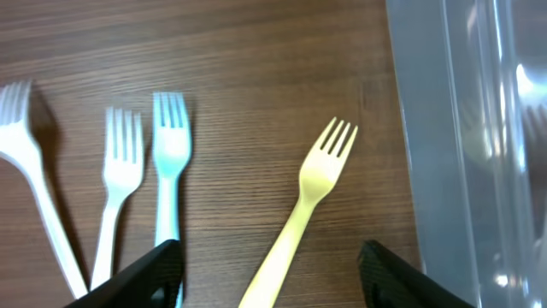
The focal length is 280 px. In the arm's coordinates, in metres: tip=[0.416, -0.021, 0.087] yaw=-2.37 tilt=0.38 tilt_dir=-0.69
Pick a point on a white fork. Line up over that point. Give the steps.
White fork: at (20, 148)
Spot straight below the gripper: (278, 192)
Error right in the image ≈ -0.171 m
Error up in the image ≈ 0.029 m
Image right, in the arm's axes = (cos(yaw), sin(yaw)) = (cos(-2.37), sin(-2.37)) = (-0.717, -0.697)
Image up, in the arm's axes = (-sin(yaw), cos(yaw)) = (0.697, -0.717)
Move = error right * image right + error up * image up = -0.171 * (-0.717, -0.697) + 0.029 * (0.697, -0.717) = (0.143, 0.098) m
New position = tip + move = (0.416, -0.021) + (0.143, 0.098) = (0.559, 0.077) m
Length of the move = sqrt(0.143^2 + 0.098^2) = 0.173 m
Lined up before moving (within 0.02 m)? 0.173 >= 0.02, so no
